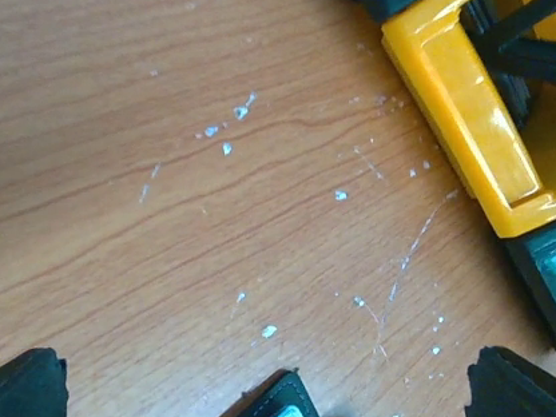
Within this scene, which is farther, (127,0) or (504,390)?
(127,0)

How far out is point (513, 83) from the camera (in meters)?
0.307

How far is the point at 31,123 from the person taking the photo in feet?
0.512

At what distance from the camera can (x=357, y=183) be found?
0.781 ft

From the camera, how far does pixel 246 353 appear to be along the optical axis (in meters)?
0.193

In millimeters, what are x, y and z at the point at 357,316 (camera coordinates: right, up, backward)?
(34, -46, -229)

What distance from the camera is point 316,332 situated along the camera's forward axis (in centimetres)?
21.4

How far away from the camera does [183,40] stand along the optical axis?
192mm

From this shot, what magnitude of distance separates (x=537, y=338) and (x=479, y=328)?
0.059 metres

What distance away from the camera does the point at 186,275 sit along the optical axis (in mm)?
182

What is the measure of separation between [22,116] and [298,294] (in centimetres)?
12.0

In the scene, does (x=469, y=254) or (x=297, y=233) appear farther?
(x=469, y=254)

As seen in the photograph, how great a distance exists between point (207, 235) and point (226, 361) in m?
0.045

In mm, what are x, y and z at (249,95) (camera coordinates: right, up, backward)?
(-12, 45, -207)

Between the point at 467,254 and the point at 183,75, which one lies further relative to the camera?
the point at 467,254

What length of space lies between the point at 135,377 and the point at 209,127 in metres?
0.091

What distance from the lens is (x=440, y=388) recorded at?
0.839 ft

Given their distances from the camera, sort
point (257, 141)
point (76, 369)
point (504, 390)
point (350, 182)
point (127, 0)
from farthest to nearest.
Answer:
point (350, 182) > point (257, 141) > point (127, 0) > point (76, 369) > point (504, 390)

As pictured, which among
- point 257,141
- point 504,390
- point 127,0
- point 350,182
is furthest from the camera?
point 350,182

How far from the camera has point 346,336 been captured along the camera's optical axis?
0.224 m

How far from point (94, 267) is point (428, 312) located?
0.164 m

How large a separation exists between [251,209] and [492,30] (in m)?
0.152

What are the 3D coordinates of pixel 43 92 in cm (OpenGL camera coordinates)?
(-7.4, 3.6, -15.9)
